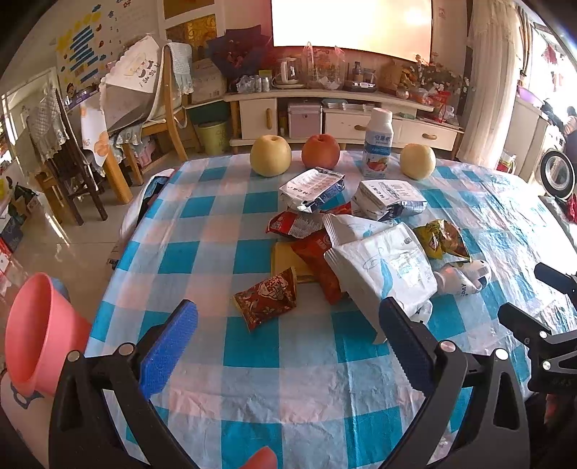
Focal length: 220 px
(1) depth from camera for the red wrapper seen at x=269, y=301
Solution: approximately 212 mm
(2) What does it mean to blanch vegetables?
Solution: Boil briefly, then cool in ice water.
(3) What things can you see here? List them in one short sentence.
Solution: There are apples or similar round fruit, a bottle, several snack packets, a checkered tablecloth, a pink bucket, chairs, a cabinet and black gripper parts.
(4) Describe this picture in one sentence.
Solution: Black grippers reach over a table with a blue and white checkered cloth, on which fruit, a bottle and a pile of packaged items sit, in a cluttered living room.
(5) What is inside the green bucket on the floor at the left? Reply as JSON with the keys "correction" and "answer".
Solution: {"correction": "The bucket on the floor at the left is pink, not green.", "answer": "No contents can be made out."}
